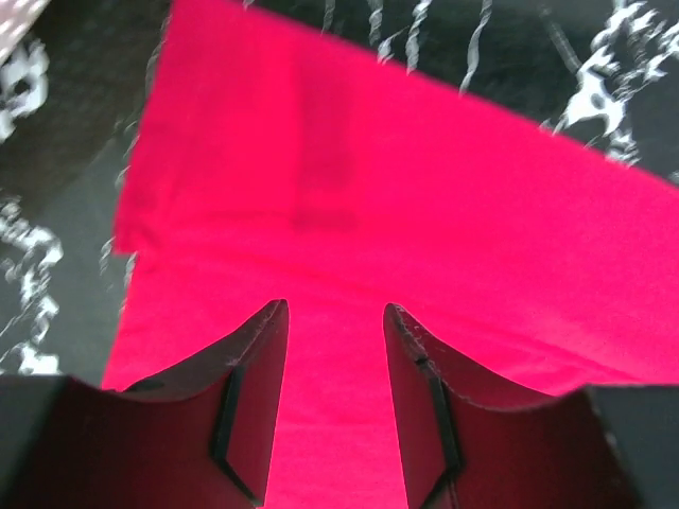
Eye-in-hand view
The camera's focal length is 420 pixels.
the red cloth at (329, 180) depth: 19.2 cm
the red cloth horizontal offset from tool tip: left 0.4 cm
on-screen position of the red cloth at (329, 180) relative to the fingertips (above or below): above
